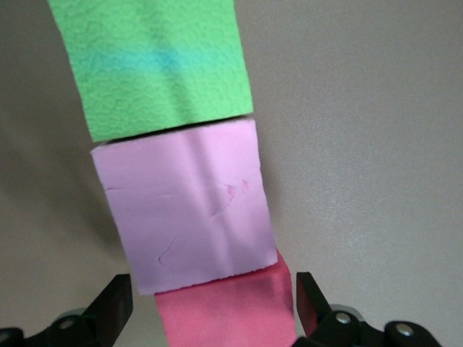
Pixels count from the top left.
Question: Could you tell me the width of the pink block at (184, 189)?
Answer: 5.9cm

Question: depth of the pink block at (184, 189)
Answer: 10.7cm

